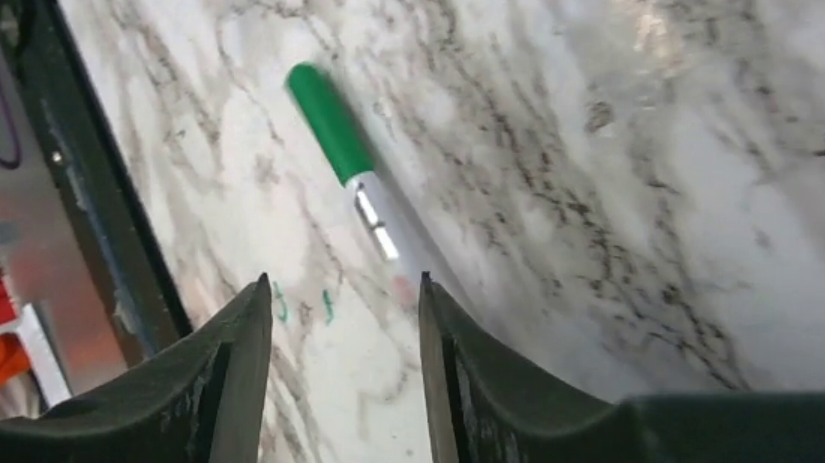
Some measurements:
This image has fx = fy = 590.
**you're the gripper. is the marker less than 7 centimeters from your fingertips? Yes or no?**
yes

